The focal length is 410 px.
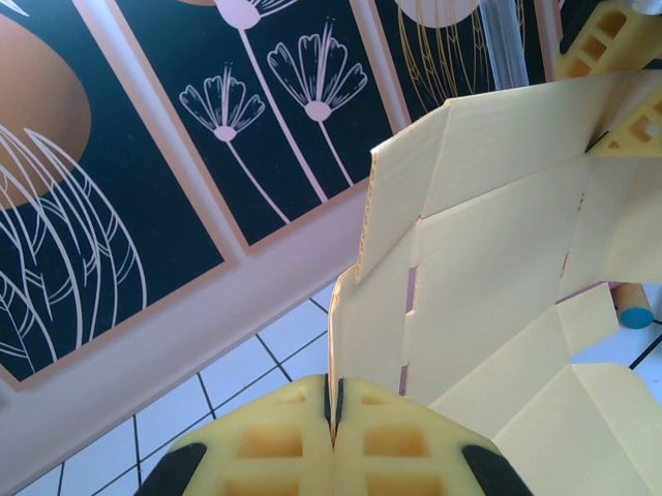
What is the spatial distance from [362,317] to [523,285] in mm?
117

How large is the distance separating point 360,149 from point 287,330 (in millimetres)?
316

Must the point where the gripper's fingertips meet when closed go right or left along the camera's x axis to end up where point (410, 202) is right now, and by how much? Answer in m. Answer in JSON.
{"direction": "right", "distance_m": 0.022}

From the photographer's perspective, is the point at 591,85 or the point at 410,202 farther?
the point at 591,85

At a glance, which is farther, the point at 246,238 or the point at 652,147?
the point at 246,238

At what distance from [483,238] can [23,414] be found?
0.65 meters

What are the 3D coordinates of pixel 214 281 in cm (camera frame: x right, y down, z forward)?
(-17.3, 4.7, 61.9)

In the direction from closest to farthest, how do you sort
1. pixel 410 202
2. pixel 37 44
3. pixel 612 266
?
pixel 410 202 < pixel 612 266 < pixel 37 44

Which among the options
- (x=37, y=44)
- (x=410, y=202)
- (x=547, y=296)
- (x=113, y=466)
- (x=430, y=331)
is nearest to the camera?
(x=410, y=202)

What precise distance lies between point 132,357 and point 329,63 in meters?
0.53

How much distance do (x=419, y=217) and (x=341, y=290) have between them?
0.04 m

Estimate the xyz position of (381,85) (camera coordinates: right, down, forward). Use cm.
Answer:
(8.5, -27.1, 66.8)

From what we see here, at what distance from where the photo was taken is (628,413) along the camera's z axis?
25.9 cm

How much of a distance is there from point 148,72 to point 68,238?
0.769 feet

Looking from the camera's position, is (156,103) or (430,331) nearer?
(430,331)

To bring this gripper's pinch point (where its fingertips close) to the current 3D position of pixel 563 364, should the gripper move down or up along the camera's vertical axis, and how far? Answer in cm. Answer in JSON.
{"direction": "down", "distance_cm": 4.0}

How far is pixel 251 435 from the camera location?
7.1 centimetres

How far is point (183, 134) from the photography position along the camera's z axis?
55.2cm

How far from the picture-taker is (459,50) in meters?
0.72

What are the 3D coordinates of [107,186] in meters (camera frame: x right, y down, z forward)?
(-0.287, -0.083, 0.525)

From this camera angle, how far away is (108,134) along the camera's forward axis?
512 mm

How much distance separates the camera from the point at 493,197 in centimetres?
15.2

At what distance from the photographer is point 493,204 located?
153mm

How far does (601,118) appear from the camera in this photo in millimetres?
181

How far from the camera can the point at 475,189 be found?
0.14m

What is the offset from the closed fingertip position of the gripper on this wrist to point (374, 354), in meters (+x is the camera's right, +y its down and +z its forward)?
(0.013, -0.001, 0.036)

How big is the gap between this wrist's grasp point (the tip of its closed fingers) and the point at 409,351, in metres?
0.06
